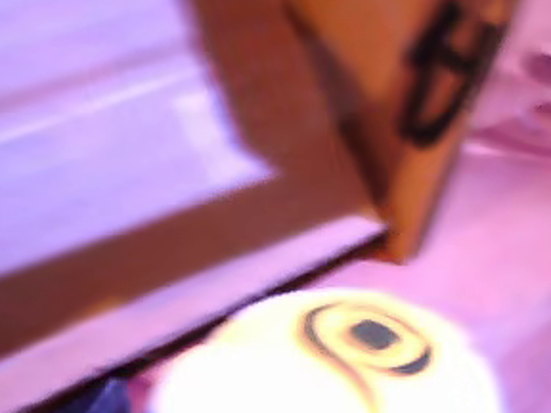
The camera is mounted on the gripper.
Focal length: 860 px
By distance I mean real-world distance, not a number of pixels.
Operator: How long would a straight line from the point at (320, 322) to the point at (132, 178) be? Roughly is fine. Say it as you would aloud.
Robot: fifty-three millimetres
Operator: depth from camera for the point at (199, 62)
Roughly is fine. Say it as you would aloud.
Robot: one hundred seventy-six millimetres
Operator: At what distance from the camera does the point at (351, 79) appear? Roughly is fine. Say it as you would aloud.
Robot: one hundred seventy-eight millimetres
